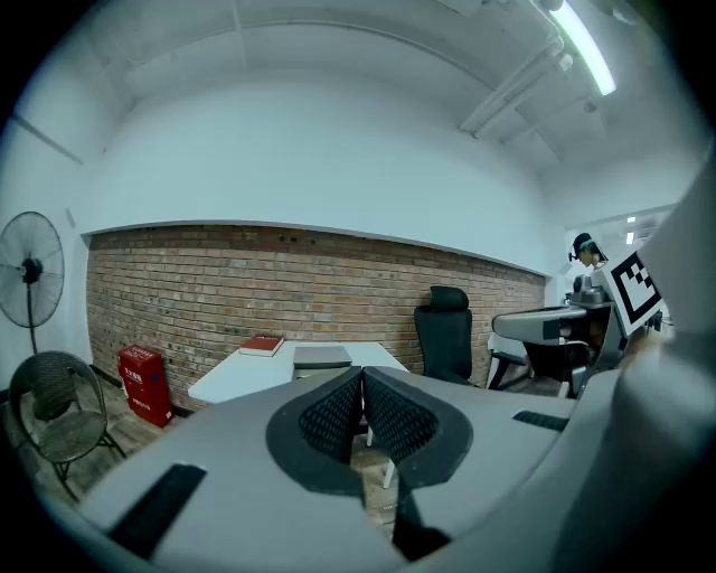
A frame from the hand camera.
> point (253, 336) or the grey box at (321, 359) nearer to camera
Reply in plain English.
The nearer to the camera, of point (253, 336) and the grey box at (321, 359), is the grey box at (321, 359).
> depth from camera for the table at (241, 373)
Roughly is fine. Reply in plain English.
From the viewpoint of this photo, the table at (241, 373) is 50 centimetres away.
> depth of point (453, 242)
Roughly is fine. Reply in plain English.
The depth of point (453, 242) is 105 centimetres.
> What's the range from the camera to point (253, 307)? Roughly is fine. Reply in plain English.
From the viewpoint of this photo, point (253, 307) is 88 centimetres away.
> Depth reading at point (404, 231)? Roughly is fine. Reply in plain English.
Point (404, 231) appears at a camera distance of 97 centimetres.
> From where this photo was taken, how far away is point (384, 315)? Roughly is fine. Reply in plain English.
Point (384, 315) sits 107 centimetres from the camera.
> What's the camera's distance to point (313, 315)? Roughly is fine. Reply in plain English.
From the viewpoint of this photo, point (313, 315) is 96 centimetres away.
